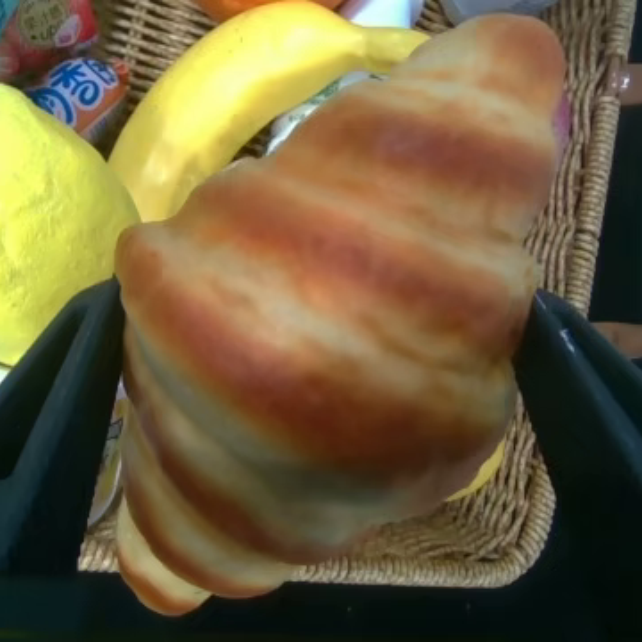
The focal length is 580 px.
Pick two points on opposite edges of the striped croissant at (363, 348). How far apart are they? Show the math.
True size ≈ 6.6 cm
Endpoints: (253, 160), (449, 494)
Apparent size = √((449 - 253)² + (494 - 160)²) = 387 px
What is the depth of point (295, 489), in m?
0.091
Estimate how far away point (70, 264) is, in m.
0.137
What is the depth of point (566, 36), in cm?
25.7
